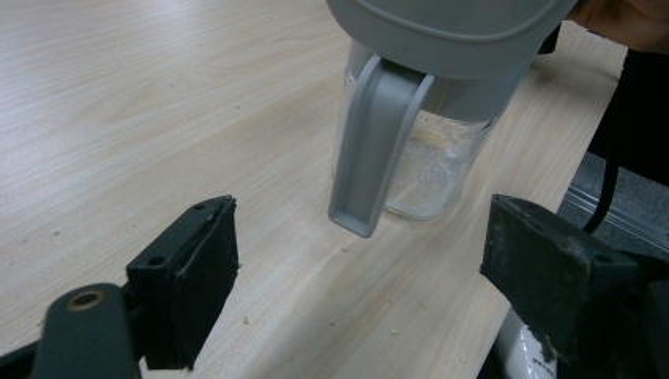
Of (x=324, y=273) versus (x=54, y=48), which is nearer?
(x=324, y=273)

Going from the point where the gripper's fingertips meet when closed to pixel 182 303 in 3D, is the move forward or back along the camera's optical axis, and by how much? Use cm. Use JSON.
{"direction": "back", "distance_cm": 4.7}

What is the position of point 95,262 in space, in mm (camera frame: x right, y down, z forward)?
(-107, 33, 152)

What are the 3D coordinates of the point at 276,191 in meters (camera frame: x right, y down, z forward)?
(-0.032, 0.001, 0.192)

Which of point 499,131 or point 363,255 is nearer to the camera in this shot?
point 363,255

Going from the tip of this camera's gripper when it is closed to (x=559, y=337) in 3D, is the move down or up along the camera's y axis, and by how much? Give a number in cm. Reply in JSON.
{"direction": "down", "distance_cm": 2.3}

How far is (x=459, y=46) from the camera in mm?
104

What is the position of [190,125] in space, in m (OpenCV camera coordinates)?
(-0.093, -0.042, 0.220)

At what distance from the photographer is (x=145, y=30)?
297 millimetres

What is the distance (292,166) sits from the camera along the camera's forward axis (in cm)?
20.7

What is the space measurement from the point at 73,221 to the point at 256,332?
0.11 meters

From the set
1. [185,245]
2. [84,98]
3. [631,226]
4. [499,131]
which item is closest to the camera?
[185,245]

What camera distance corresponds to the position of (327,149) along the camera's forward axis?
0.22 metres

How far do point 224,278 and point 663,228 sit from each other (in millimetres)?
1498

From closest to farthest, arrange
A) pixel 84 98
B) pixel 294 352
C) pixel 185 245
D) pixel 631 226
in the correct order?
pixel 185 245 < pixel 294 352 < pixel 84 98 < pixel 631 226

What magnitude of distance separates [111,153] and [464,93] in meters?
0.19

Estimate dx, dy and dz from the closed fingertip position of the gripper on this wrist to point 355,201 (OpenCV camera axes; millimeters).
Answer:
(-1, -3, 30)

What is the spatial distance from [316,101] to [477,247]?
0.15 metres

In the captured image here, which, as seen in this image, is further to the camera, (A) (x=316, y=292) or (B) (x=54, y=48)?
(B) (x=54, y=48)

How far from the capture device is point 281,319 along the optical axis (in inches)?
5.72

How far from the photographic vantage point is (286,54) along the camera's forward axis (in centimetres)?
29.8

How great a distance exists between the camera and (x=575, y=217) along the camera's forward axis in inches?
42.99

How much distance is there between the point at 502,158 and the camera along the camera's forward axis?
23.6 cm

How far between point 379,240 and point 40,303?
150 mm

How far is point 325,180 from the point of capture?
0.665 feet

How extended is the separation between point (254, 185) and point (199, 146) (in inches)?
1.87

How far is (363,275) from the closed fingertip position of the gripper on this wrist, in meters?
0.06
